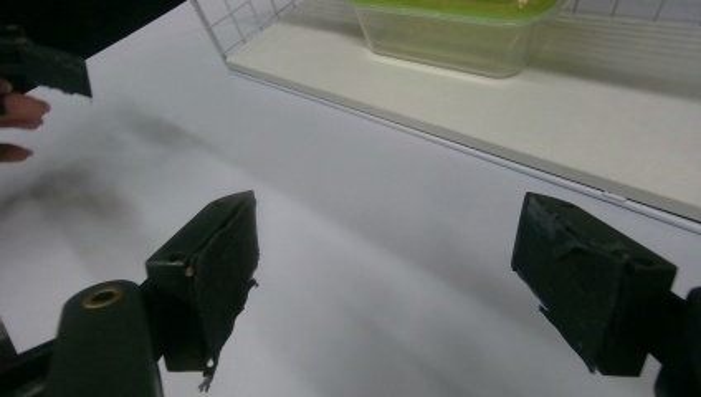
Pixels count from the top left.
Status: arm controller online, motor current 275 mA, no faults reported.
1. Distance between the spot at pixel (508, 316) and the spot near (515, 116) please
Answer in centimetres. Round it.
12 cm
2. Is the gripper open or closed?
The gripper is open.
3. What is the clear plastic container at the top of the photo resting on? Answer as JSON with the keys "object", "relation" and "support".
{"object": "clear plastic container", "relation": "on", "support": "white shelf"}
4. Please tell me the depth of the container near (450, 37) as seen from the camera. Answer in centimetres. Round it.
24 cm
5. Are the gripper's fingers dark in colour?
Yes, they are dark.
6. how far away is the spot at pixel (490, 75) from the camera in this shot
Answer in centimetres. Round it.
25 cm
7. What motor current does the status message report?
275 mA
